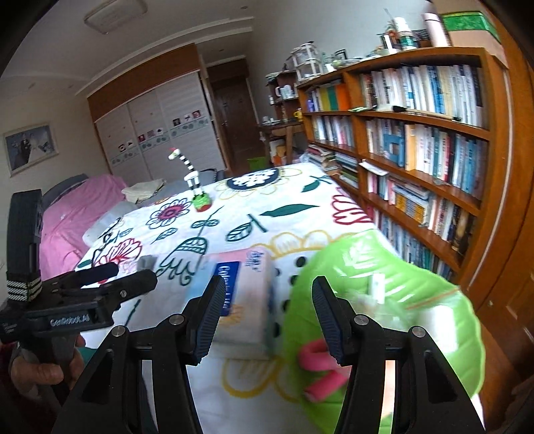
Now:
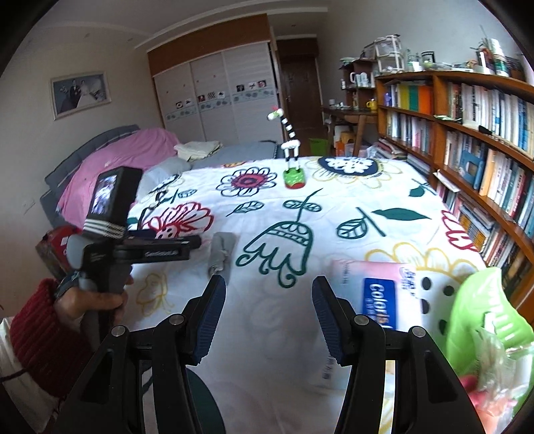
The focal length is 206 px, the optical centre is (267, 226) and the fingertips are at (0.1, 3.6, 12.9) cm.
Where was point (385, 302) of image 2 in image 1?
[227, 278]
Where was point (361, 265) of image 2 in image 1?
[218, 255]
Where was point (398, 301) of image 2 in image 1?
[239, 276]
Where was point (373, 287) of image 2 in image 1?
[221, 268]
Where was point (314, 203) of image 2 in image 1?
[214, 219]
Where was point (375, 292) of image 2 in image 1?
[222, 271]
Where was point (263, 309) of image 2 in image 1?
[168, 303]
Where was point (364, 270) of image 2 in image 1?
[219, 258]
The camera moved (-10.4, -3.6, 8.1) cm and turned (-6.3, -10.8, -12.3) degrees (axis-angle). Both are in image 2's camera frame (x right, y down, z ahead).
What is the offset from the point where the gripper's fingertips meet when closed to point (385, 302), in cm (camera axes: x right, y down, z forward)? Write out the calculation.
In image 1: (227, 278)
Lens distortion: too large to triangulate
Estimated depth ≈ 13.7 cm
Right of the camera ≈ 9.4 cm
Down from the camera ≈ 6.1 cm
From the fingertips = (right, down, depth) - fingertips = (9.4, 6.1, 13.7) - (0.1, 3.6, 12.9) = (9.3, 2.5, 0.8) cm
Between the fingers? no
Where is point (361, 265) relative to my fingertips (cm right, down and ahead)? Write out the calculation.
In image 1: (218, 255)
Lens distortion: too large to triangulate
Estimated depth ≈ 17.3 cm
Right of the camera ≈ 8.7 cm
Down from the camera ≈ 3.6 cm
From the fingertips = (right, down, depth) - fingertips = (8.7, 3.6, 17.3) - (0.1, 3.6, 12.9) = (8.6, 0.0, 4.4) cm
Between the fingers? no
